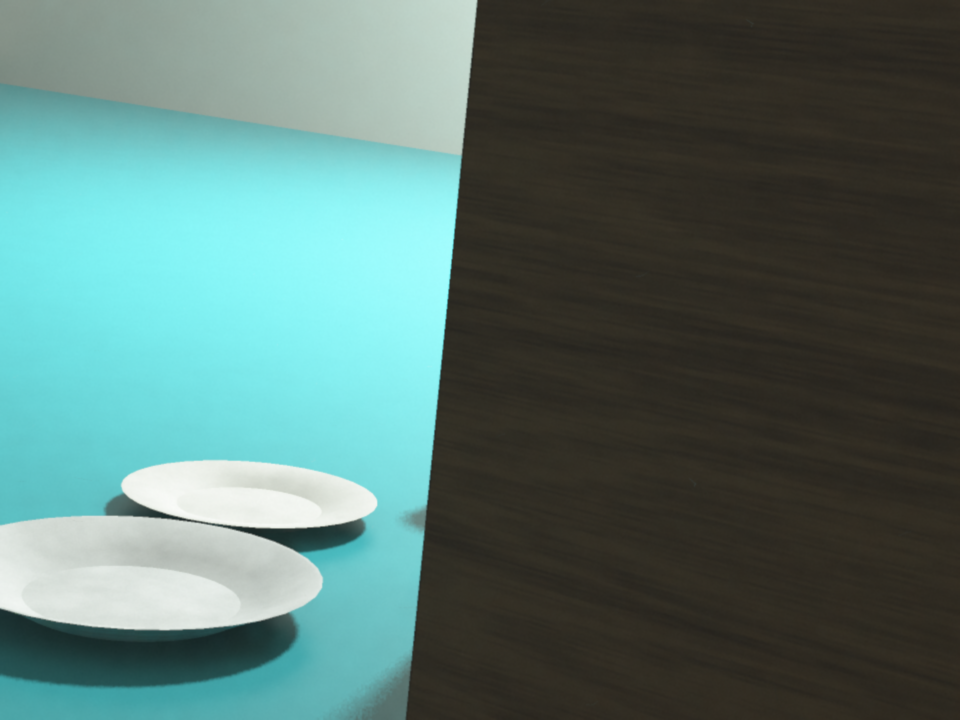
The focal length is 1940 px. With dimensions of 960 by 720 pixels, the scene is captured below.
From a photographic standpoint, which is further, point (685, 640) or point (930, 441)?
point (685, 640)

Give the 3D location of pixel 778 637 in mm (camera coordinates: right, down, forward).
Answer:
(125, 117, 817)

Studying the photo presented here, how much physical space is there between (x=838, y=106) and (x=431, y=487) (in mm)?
265

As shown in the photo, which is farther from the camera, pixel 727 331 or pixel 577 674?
pixel 577 674

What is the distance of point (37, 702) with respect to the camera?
1.044 m

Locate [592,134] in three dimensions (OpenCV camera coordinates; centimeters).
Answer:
(4.9, -9.8, 84.3)

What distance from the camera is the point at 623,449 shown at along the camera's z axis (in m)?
0.849

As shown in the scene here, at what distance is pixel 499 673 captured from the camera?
0.897 metres

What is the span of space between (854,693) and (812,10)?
0.916 ft

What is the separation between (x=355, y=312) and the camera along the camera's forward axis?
7.990ft

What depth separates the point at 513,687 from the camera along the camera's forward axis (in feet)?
2.931

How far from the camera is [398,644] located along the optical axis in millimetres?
1198

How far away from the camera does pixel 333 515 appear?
1439 mm

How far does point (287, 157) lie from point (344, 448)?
2.938 meters

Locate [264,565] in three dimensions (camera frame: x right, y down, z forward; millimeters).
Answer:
(-142, 135, 1280)

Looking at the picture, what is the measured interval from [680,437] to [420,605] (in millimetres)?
165

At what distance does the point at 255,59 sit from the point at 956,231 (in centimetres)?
495.3

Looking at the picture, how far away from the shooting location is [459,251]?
0.887 meters

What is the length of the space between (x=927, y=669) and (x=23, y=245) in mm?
2120

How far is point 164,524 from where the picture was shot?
52.27 inches
